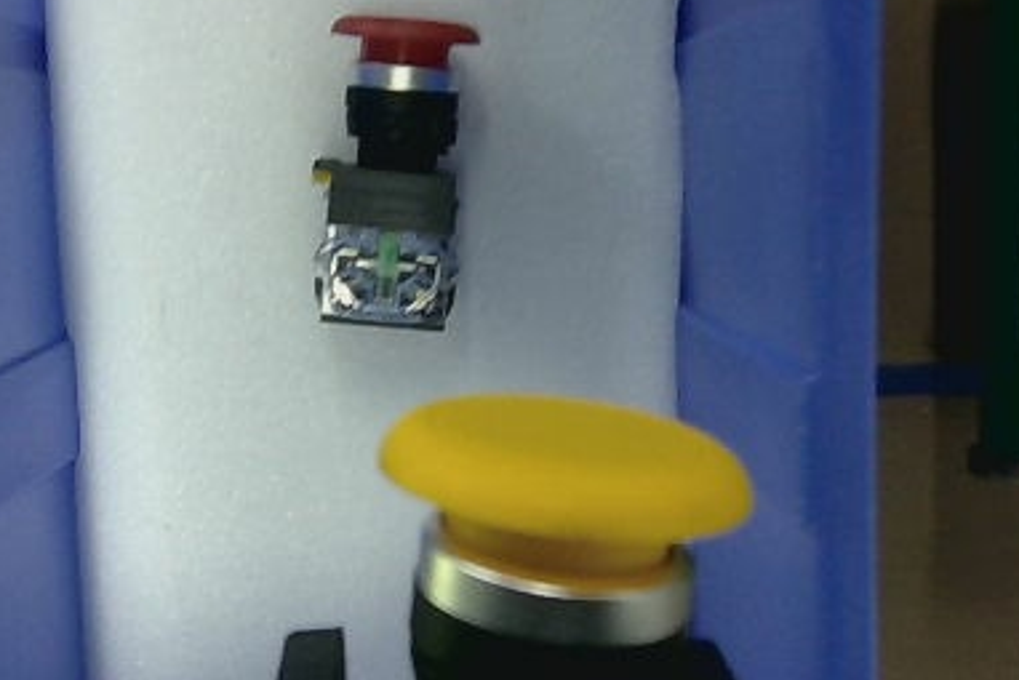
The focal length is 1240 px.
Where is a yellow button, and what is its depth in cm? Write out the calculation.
Location: (572, 484)
Endpoints: (383, 460), (750, 510)
Size in the image = √((750 - 383)² + (510 - 460)²) = 370 px
Real size ≈ 4.6 cm
Depth = focal length · real size / size in the image = 1240 · 4.6 / 370 = 15.4 cm
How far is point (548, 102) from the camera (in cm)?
34.2
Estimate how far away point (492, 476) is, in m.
0.147
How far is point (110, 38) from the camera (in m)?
0.340
